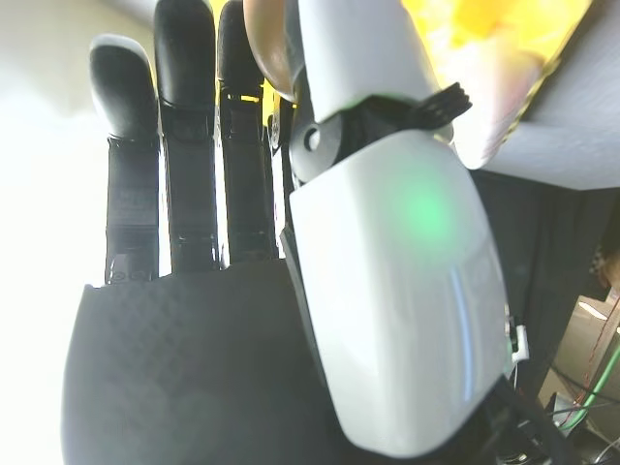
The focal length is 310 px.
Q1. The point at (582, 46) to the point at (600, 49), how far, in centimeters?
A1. The distance separating the point at (582, 46) and the point at (600, 49) is roughly 0.9 cm.

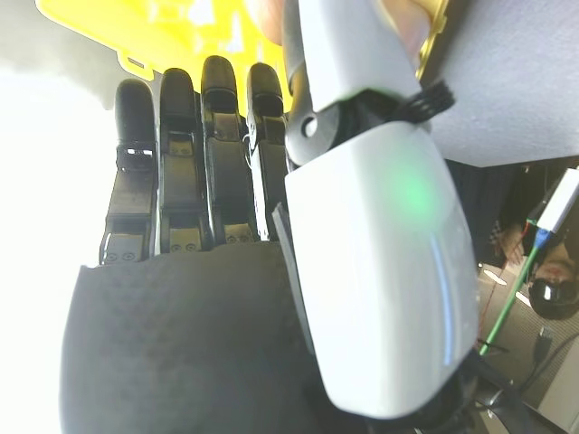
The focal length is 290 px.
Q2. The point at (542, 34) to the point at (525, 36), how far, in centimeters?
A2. The distance separating the point at (542, 34) and the point at (525, 36) is roughly 0.9 cm.

